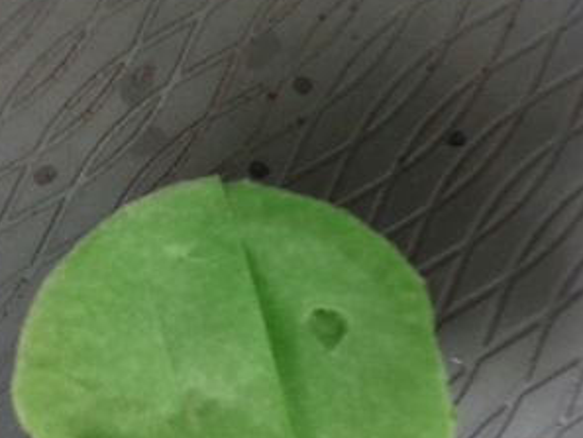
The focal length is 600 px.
Q1. Which is farther out, the spot at pixel (564, 372) or the spot at pixel (46, 291)?
A1. the spot at pixel (564, 372)

Q2. Which is farther out, the spot at pixel (132, 179) or the spot at pixel (393, 250)?
A2. the spot at pixel (132, 179)

Q3. camera to the spot at pixel (307, 260) distance pls
A3. 7.8cm

Q4. Camera distance of the spot at pixel (187, 273)?
A4. 7.8cm

Q5. Estimate the true distance between the spot at pixel (187, 273) and the spot at pixel (140, 372).
A5. 1.4cm

